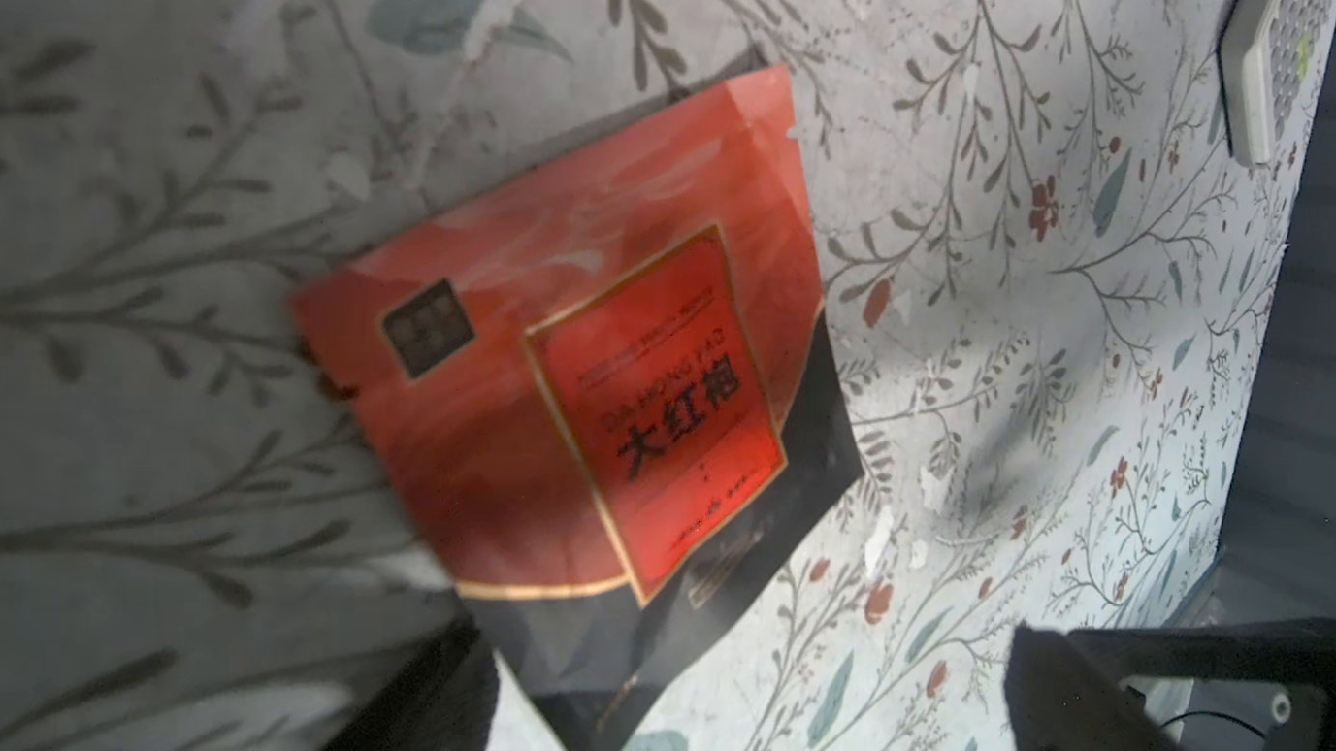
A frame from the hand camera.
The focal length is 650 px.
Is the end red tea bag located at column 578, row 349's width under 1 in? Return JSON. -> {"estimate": false}
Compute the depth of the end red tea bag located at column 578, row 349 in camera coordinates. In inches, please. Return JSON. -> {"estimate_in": 3.7}
